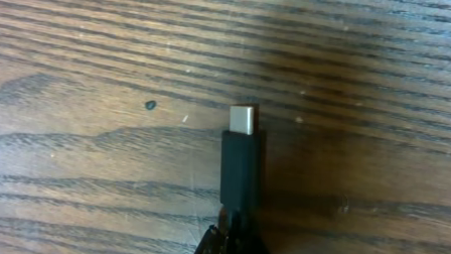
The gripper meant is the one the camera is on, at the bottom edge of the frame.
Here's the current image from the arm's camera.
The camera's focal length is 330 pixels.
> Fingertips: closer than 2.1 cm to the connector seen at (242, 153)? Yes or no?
no
